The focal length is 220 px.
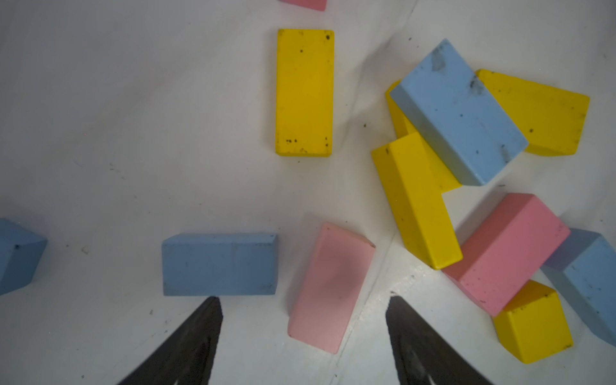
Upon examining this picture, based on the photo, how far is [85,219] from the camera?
5.02 inches

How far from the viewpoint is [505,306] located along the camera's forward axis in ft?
0.390

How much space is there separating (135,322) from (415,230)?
167mm

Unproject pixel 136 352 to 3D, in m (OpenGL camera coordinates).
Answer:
(-0.102, -0.094, -0.131)

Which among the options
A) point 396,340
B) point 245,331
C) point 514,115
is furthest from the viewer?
point 245,331

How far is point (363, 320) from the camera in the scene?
0.131 m

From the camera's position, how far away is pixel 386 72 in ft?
0.405

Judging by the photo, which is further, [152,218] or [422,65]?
[152,218]

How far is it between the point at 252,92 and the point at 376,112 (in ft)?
0.236

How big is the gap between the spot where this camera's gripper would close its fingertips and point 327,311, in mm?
26

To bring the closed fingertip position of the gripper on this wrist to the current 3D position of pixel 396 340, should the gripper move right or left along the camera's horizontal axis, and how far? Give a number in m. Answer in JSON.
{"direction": "right", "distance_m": 0.038}

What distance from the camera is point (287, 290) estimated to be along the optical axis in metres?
0.130

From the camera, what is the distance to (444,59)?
96mm

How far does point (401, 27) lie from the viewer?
0.123 metres

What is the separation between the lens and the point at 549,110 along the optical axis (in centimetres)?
11.1

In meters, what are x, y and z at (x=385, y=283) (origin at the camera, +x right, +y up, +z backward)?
(0.048, -0.054, -0.130)

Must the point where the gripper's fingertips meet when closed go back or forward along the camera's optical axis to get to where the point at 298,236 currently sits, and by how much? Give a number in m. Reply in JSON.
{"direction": "forward", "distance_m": 0.033}

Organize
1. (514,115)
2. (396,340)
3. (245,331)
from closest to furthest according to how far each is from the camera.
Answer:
(396,340), (514,115), (245,331)

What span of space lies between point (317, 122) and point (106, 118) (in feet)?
0.402

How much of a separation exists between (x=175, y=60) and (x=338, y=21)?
9.5 cm

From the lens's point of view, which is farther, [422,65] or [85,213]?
[85,213]

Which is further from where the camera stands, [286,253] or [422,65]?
[286,253]

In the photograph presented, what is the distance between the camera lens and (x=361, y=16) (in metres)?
0.122

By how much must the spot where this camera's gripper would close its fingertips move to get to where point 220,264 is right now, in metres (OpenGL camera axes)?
(-0.045, 0.012, -0.019)

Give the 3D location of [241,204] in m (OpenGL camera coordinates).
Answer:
(-0.038, -0.009, -0.127)

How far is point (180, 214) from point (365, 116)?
121 millimetres
